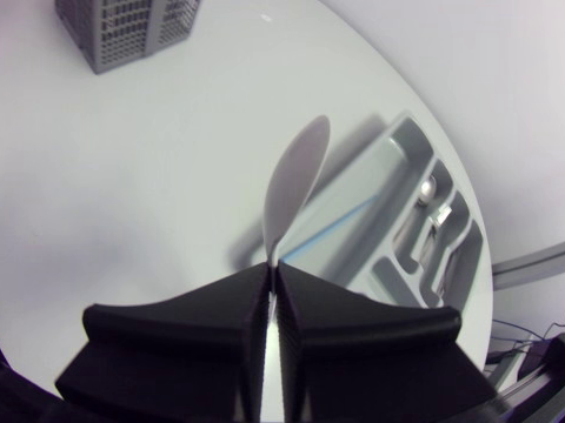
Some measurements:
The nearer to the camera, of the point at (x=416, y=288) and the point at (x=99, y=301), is the point at (x=99, y=301).
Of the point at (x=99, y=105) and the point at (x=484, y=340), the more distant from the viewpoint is the point at (x=484, y=340).
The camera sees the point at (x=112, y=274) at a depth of 187 millimetres.
